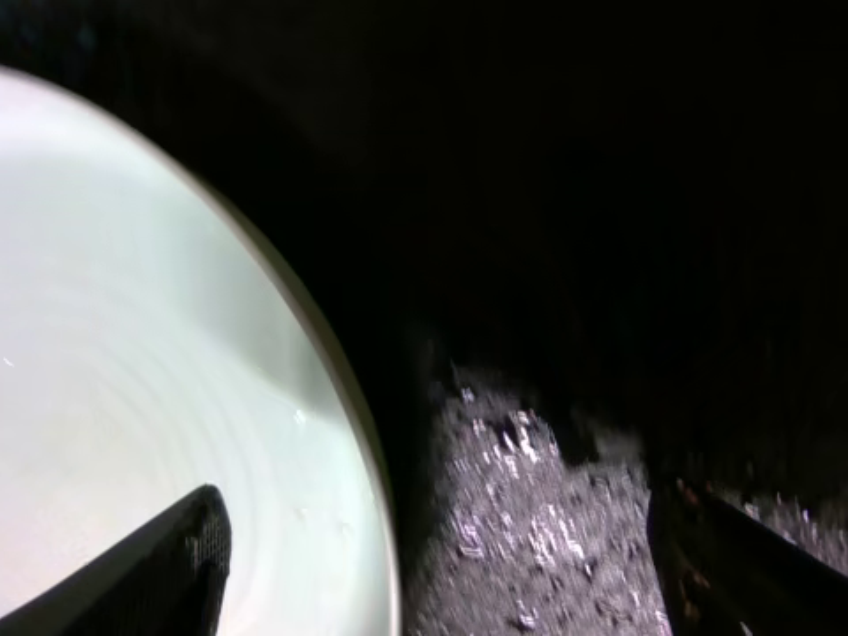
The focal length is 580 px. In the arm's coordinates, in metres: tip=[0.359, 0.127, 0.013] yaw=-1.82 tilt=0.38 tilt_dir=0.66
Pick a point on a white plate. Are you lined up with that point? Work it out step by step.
White plate: pixel (99, 334)
Going straight down, the gripper lands at: (453, 471)
Error right in the image: about -0.087 m
Error up in the image: about 0.021 m
Image right, in the arm's axes = (cos(yaw), sin(yaw)) = (cos(-1.82), sin(-1.82)) = (-0.247, -0.969)
Image up, in the arm's axes = (-sin(yaw), cos(yaw)) = (0.969, -0.247)
Move = error right * image right + error up * image up = -0.087 * (-0.247, -0.969) + 0.021 * (0.969, -0.247) = (0.042, 0.079) m
Goal = tip + move = (0.359, 0.127) + (0.042, 0.079) = (0.401, 0.206) m
Distance to move = sqrt(0.042^2 + 0.079^2) = 0.089 m
Lined up (within 0.02 m)? 0.089 >= 0.02, so no
